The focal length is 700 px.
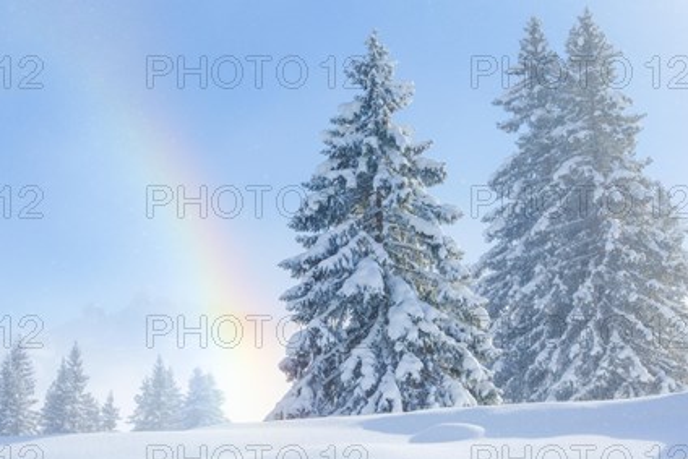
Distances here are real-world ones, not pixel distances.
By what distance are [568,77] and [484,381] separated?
1062 centimetres

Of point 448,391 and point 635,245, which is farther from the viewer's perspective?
point 635,245

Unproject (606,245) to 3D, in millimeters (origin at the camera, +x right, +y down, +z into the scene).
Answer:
(6873, 433, 18768)

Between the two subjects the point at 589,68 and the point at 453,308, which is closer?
the point at 453,308

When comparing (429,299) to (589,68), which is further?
(589,68)

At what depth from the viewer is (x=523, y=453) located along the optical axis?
6.13 meters

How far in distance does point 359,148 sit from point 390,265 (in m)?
3.03

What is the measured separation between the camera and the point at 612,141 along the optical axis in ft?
67.8

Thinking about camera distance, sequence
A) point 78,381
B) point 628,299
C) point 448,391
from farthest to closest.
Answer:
point 78,381 → point 628,299 → point 448,391

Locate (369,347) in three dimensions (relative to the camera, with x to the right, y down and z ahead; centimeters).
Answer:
(56, 267, 1575)

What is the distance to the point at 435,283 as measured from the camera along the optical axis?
54.5 ft

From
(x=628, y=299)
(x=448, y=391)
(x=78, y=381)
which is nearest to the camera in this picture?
(x=448, y=391)

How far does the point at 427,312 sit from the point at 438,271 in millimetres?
1512

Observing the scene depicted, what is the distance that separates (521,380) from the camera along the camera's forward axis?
2041 cm

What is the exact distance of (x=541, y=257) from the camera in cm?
2056

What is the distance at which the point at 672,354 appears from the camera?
1940 centimetres

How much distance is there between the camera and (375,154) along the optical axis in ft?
55.6

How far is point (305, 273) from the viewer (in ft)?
54.8

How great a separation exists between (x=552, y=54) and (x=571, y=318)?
9.36 meters

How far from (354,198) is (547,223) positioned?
6.11m

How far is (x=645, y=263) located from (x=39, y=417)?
42.4 m

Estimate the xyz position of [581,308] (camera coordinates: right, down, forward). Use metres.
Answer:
(6.31, 2.12, 18.93)

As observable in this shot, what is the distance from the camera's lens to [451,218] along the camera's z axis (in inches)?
675
